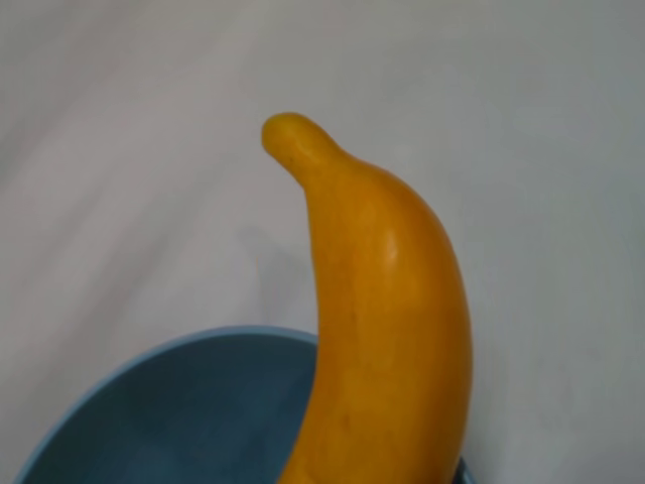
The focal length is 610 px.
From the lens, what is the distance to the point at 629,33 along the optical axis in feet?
1.015

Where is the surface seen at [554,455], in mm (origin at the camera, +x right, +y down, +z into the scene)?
(85, 80, 233)

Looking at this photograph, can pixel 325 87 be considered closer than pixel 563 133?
No

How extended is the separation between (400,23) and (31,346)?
0.267m

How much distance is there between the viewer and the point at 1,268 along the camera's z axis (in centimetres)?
34.8

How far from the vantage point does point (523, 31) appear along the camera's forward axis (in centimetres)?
32.7

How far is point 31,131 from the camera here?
0.394 m

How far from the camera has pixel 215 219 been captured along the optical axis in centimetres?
32.4

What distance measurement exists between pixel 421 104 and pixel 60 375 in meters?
0.230

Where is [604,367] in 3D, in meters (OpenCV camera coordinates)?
(0.108, 0.049, 0.242)

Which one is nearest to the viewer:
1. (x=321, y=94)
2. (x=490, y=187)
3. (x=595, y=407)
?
(x=595, y=407)

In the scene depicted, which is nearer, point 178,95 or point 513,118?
point 513,118

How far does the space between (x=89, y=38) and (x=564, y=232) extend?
1.104 ft

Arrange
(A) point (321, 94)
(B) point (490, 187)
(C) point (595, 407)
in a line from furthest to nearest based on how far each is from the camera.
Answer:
(A) point (321, 94) > (B) point (490, 187) > (C) point (595, 407)

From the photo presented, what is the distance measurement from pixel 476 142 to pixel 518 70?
48mm

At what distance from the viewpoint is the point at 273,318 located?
0.951 ft

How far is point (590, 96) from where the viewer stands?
11.77 inches

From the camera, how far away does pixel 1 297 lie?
0.338 metres

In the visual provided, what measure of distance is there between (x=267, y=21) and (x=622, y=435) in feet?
0.980

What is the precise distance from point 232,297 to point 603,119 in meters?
0.197

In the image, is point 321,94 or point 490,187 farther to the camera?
point 321,94

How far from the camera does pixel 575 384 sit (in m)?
0.242

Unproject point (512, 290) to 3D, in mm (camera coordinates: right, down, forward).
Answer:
(79, 21, 265)
